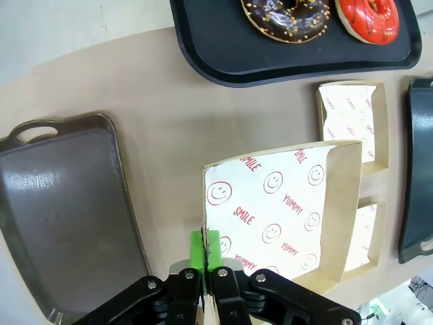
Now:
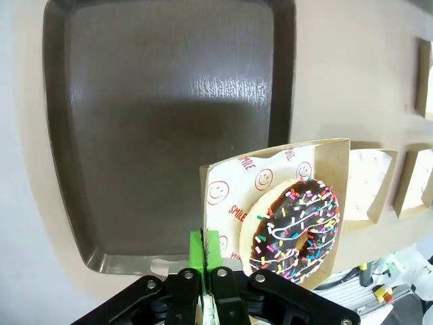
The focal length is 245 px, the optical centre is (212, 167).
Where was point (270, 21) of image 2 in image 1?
[111, 143]
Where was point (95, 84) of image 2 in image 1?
[21, 207]
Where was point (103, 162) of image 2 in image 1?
[39, 255]
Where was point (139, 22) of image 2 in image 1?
[32, 164]
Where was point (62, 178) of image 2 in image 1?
[18, 264]
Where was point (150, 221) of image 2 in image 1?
[77, 293]
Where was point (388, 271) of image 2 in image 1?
[374, 315]
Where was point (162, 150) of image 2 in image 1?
[68, 248]
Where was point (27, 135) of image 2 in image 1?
out of view
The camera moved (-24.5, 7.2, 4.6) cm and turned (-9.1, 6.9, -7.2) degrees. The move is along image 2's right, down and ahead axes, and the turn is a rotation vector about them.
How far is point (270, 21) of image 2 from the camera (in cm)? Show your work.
Match in image 1: (111, 143)
Lens distortion: too large to triangulate
Estimated depth ≈ 25.6 cm
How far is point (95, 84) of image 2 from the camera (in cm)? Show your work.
Match in image 1: (21, 207)
Lens distortion: too large to triangulate
Estimated depth ≈ 25.4 cm
